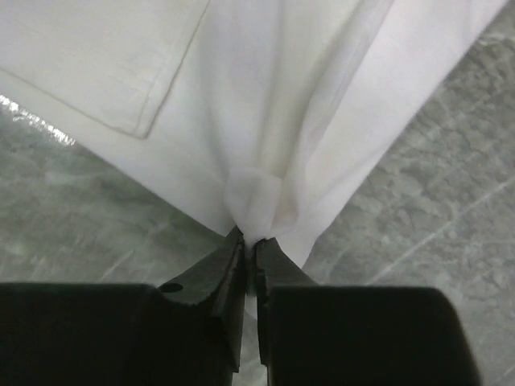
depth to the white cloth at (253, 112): 15.7 cm
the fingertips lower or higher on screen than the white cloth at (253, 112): lower
